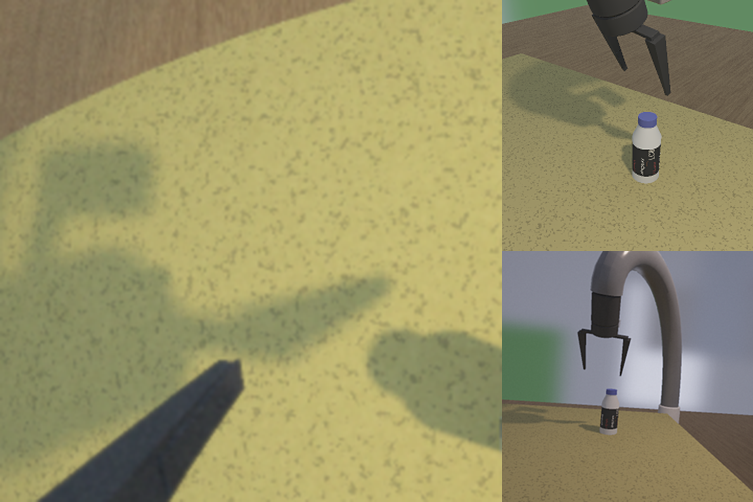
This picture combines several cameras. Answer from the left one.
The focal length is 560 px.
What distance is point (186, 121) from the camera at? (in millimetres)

363 mm

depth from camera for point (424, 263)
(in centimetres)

27.9 cm

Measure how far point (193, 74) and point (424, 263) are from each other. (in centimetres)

20.3 cm

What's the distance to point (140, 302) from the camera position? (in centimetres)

35.0 cm

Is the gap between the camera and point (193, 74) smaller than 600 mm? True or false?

true

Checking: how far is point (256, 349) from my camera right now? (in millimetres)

310 mm

